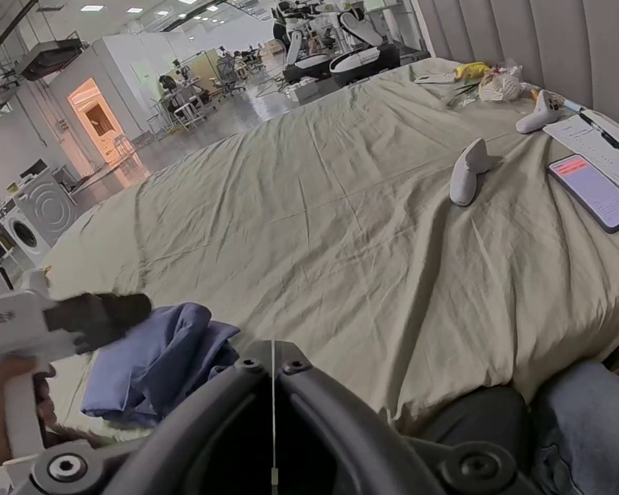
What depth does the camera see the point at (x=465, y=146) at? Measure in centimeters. 49.0 centimeters.
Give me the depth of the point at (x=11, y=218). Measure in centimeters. 184.0 centimeters.
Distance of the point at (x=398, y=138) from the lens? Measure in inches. 23.7 inches.
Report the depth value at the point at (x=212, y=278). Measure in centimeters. 47.2 centimeters.
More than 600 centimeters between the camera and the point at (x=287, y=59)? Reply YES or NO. NO.
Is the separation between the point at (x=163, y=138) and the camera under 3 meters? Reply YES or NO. NO.
